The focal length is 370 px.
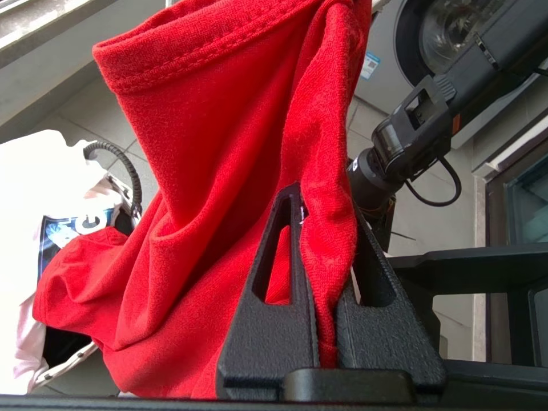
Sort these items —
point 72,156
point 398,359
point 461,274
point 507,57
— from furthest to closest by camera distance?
point 72,156 → point 507,57 → point 461,274 → point 398,359

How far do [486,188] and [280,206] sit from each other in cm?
169.2

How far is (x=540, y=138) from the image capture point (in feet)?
4.46

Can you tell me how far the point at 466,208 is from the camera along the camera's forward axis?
1.48 m

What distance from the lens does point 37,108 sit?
3.331 feet

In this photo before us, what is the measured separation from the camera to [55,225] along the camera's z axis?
0.57 m

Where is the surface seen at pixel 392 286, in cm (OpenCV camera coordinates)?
(2.8, 1.9, 8.5)

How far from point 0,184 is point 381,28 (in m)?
1.27

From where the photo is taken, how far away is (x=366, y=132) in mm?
1524

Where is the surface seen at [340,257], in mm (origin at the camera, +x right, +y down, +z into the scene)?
(15, 12, 83)

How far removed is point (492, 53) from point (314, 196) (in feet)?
1.25

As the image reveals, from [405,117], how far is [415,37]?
3.455 feet

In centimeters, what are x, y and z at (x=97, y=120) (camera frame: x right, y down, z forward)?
(-52.8, -25.6, 111.7)

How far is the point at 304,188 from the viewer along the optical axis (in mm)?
99

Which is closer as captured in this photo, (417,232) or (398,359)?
(398,359)

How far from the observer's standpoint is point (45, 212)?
0.57 meters

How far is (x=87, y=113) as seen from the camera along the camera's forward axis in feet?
3.67

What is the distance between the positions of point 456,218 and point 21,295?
142.1 centimetres

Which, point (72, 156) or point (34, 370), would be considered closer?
point (34, 370)

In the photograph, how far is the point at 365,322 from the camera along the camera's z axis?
7.6 cm

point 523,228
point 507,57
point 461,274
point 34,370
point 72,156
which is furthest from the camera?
point 523,228

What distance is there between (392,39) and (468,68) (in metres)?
1.09
